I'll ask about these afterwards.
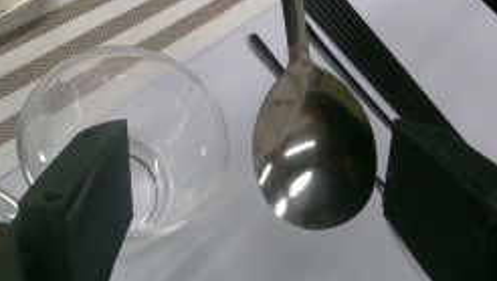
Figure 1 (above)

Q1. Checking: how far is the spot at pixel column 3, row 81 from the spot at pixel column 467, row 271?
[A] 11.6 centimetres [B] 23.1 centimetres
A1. B

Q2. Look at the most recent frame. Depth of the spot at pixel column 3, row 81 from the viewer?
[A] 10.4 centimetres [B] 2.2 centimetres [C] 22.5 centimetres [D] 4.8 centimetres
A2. C

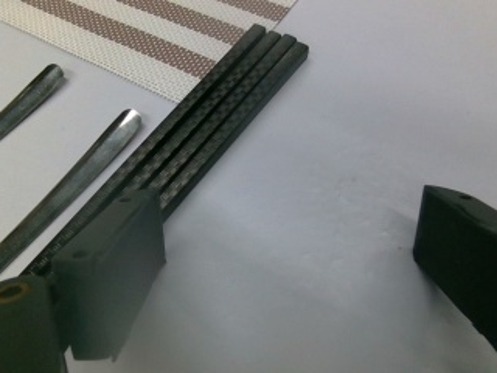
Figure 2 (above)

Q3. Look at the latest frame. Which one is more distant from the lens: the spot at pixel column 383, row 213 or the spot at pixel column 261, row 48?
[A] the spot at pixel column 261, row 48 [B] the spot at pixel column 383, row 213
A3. A

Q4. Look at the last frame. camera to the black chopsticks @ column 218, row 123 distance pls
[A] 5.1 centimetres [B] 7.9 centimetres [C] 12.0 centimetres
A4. C

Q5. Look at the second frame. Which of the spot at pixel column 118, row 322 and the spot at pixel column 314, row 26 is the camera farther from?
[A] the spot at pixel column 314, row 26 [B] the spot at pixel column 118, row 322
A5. A

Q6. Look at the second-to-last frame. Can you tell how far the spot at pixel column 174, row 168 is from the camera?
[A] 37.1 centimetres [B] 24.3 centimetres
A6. B

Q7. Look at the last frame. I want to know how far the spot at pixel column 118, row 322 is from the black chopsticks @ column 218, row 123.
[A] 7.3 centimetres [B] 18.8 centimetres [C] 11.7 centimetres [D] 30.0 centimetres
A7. A

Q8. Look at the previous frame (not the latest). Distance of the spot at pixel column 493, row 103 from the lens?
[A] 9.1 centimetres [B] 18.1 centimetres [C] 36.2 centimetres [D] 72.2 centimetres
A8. C

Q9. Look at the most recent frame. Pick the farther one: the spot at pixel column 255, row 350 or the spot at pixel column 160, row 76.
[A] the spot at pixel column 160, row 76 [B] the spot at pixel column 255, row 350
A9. A

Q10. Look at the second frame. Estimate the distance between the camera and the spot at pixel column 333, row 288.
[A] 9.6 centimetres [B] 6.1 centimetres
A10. A

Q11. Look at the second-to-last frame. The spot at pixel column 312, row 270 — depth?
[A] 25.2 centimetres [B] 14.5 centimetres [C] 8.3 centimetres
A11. A

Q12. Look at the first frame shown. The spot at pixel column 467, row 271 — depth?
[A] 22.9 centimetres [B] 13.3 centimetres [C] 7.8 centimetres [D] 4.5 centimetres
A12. C

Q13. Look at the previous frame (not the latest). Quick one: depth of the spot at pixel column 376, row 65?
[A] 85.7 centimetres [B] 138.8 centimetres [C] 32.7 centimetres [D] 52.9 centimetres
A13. C

